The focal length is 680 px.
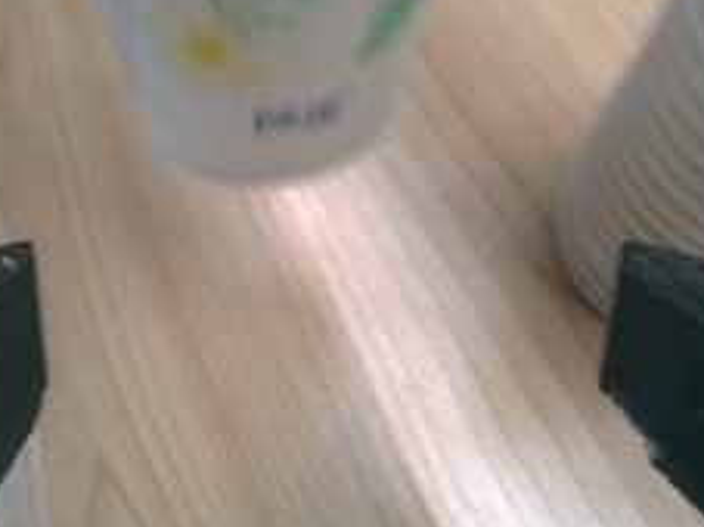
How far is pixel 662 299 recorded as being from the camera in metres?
0.09

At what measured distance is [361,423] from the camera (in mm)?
165

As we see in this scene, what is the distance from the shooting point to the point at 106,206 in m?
0.19

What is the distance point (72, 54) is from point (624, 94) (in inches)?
6.64

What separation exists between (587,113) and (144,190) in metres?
0.14

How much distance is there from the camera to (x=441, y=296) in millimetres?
182

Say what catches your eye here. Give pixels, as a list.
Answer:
- held cup [265, 17]

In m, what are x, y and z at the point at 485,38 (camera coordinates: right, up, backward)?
(0.043, 0.075, -0.228)

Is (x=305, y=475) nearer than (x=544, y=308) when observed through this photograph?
Yes

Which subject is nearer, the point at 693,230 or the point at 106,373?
the point at 693,230

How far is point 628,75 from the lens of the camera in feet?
0.53

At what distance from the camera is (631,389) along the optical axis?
9.0 centimetres

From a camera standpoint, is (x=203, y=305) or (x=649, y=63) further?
(x=203, y=305)

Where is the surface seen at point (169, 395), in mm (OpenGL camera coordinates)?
(-45, -33, -164)

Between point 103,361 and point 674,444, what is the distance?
5.11 inches

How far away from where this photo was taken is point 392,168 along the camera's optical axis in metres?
0.20

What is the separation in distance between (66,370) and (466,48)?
15.9 centimetres

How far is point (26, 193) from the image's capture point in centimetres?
18.9
